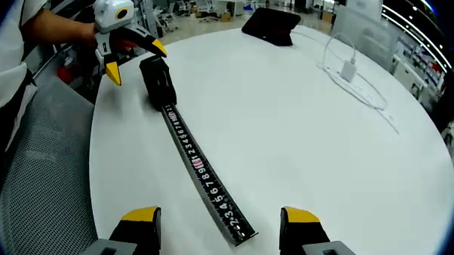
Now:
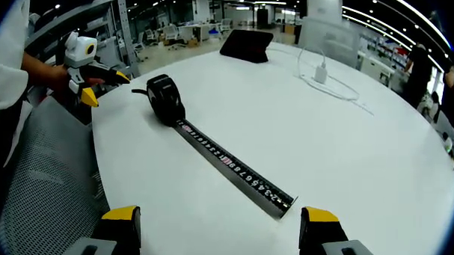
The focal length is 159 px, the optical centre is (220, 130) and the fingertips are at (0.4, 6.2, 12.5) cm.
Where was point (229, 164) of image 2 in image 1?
[199, 168]
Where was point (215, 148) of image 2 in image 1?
[191, 145]
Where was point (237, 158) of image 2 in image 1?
[209, 163]
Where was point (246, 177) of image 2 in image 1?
[211, 189]
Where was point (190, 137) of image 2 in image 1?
[171, 127]
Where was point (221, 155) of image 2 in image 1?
[194, 156]
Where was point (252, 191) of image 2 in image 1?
[212, 208]
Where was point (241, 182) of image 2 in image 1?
[204, 194]
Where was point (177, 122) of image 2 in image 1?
[166, 107]
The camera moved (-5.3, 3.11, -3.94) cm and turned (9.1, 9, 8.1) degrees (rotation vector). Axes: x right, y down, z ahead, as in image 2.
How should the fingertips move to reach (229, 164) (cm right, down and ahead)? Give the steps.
Same point in image 1: (199, 168)
Lens distortion: small
Without the rotation = (199, 168) rotated by (-9.1, -9, -8.1) degrees = (179, 202)
Shift in x = 179 - 229 = -50 px
Pixels from centre = 179 - 220 = -41 px
Depth = (focal length × move right - pixels from centre × move ahead) / shift = (159 × (-5.3) - (-41) × (-3.94)) / (-50) = (-842.7 - 161.54) / (-50) = -1004.24 / (-50) = 20.1 cm
Right of the camera = (x - centre x) × depth / focal length = (229 - 220) × 20.1 / 159 = 1.1 cm
Down from the camera = (y - centre y) × depth / focal length = (164 - 130) × 20.1 / 159 = 4.3 cm
Offset = (right, down, depth) - fingertips = (1.1, 4.3, 20.1) - (0.4, 6.2, 12.5) = (0.7, -1.9, 7.6) cm
Would closing now pinch that exact spot? no
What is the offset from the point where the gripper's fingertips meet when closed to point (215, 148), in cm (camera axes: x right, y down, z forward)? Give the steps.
Same point in image 1: (191, 145)
Lens distortion: small
Without the rotation = (191, 145) rotated by (-9.1, -9, -8.1) degrees = (167, 178)
Shift in x = 167 - 215 = -48 px
Pixels from centre = 167 - 220 = -53 px
Depth = (focal length × move right - pixels from centre × move ahead) / shift = (159 × (-5.3) - (-53) × (-3.94)) / (-48) = (-842.7 - 208.82) / (-48) = -1051.52 / (-48) = 21.9 cm
Right of the camera = (x - centre x) × depth / focal length = (215 - 220) × 21.9 / 159 = -0.7 cm
Down from the camera = (y - centre y) × depth / focal length = (148 - 130) × 21.9 / 159 = 2.5 cm
Offset = (right, down, depth) - fingertips = (-0.7, 2.5, 21.9) - (0.4, 6.2, 12.5) = (-1.1, -3.7, 9.4) cm
Would closing now pinch that exact spot? no
